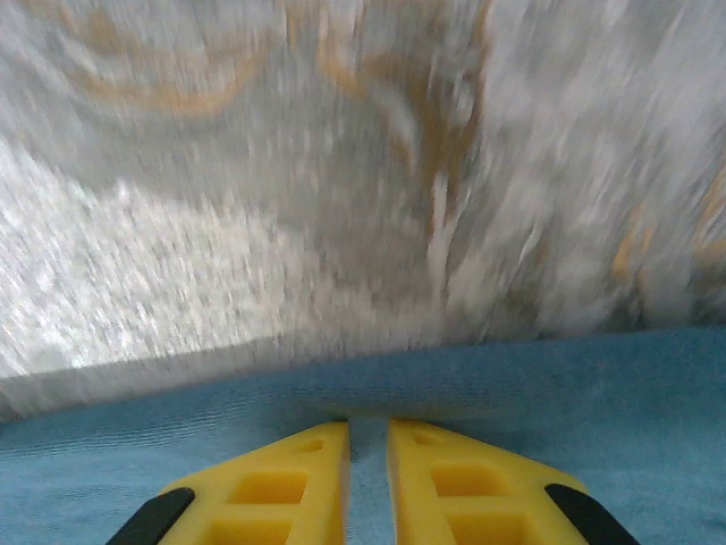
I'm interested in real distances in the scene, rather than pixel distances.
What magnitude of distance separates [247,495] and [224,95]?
0.215 ft

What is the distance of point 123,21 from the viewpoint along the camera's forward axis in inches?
2.81

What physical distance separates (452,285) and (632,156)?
3.5 cm

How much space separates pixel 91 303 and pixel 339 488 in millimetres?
64

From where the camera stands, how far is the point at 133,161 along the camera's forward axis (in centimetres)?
8.0

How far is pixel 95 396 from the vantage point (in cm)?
10.3

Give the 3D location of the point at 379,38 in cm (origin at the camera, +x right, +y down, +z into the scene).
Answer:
(0.2, -3.6, 6.7)

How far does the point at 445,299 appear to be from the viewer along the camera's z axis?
8.1 centimetres

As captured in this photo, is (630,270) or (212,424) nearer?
(630,270)

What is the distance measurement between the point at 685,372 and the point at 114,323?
0.110m

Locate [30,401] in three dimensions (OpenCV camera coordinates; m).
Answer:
(-0.082, 0.031, 0.107)

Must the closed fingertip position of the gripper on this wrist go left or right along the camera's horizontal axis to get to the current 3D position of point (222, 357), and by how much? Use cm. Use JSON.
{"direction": "left", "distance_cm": 3.1}

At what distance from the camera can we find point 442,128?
0.231 feet

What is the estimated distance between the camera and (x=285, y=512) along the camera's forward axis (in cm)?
5.9

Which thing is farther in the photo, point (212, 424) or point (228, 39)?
point (212, 424)

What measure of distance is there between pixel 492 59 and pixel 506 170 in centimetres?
1.7

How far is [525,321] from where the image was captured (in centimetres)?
8.1

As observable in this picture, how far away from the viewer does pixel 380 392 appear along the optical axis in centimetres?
8.5

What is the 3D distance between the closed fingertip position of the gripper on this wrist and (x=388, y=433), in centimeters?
0.6

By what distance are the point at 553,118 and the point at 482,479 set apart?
2.30 inches

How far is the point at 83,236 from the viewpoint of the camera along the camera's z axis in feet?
0.287

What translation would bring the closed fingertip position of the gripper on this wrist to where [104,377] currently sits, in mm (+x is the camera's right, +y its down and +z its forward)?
(-61, -11, 7)

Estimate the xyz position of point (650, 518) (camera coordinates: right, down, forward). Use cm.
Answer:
(5.9, 5.1, 9.0)
